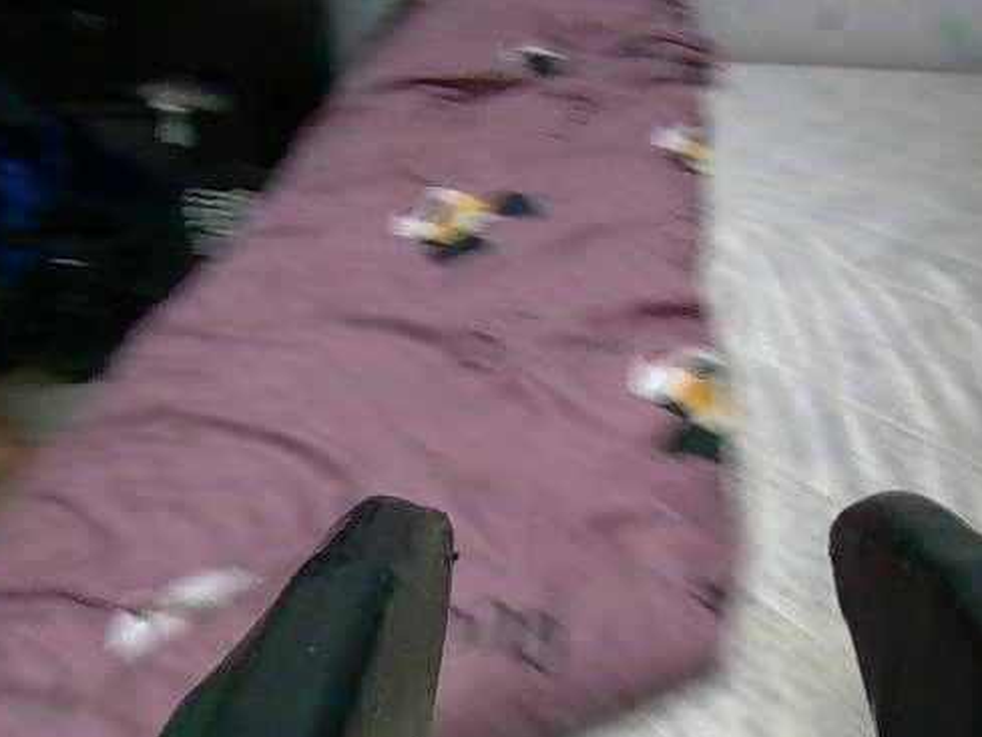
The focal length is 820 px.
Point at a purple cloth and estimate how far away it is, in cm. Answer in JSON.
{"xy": [330, 368], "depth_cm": 57.8}
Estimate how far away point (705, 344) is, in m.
0.613
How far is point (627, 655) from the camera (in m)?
0.375
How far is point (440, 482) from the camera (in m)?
0.410
